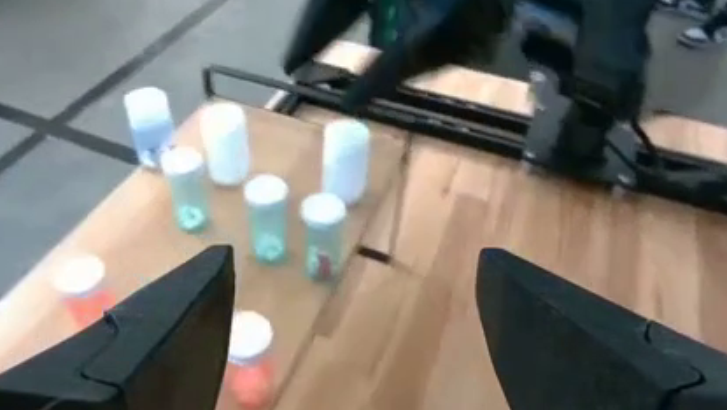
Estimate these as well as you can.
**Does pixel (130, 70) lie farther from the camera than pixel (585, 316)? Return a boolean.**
True

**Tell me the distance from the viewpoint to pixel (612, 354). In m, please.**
0.072

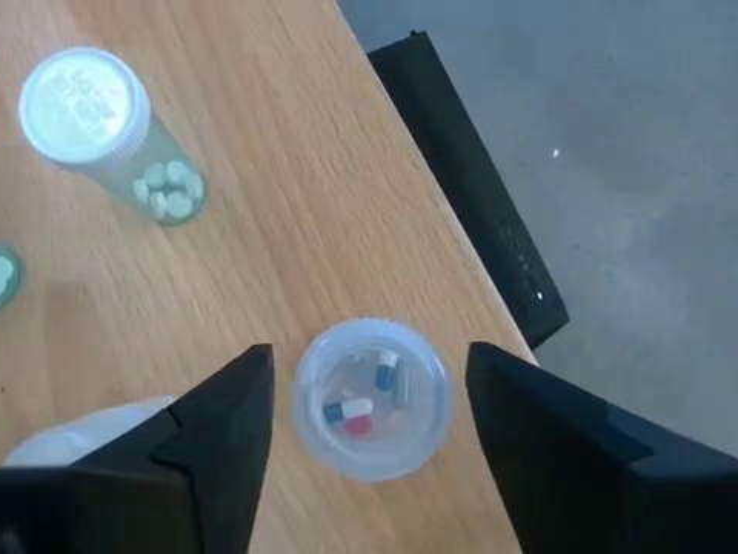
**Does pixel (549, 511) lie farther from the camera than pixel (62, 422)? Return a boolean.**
False

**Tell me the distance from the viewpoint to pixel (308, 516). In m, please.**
0.150

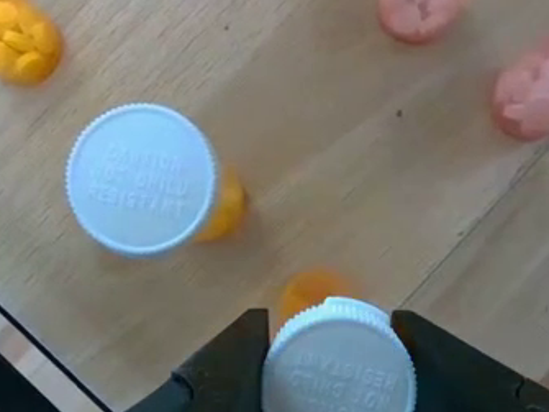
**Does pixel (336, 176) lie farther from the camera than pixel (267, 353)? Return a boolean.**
True

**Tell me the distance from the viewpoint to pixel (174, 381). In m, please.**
0.071

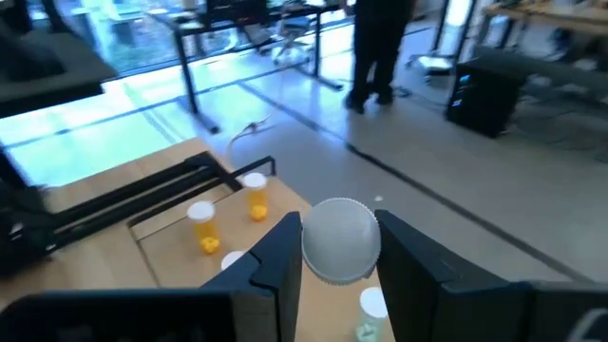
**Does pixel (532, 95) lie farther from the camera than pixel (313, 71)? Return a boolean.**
False

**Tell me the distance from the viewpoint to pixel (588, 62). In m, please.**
2.251

